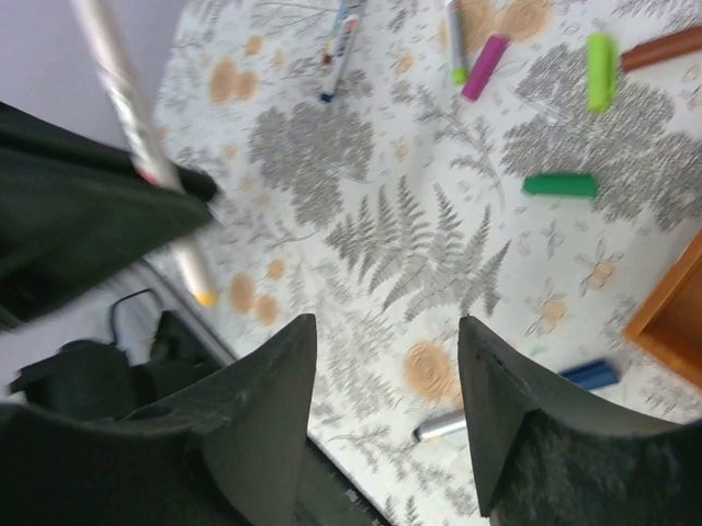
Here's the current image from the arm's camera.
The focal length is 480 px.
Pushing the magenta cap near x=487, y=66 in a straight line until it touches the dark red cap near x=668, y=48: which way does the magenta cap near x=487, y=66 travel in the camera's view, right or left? right
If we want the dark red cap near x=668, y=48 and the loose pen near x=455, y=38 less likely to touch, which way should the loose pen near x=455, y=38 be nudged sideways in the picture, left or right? left
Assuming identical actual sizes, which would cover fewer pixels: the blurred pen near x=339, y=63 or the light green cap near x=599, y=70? the blurred pen
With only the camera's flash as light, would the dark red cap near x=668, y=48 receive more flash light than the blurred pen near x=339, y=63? yes
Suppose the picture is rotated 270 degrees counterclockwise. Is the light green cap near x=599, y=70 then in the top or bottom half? bottom
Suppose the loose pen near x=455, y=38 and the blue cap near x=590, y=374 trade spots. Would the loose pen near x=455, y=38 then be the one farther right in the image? yes
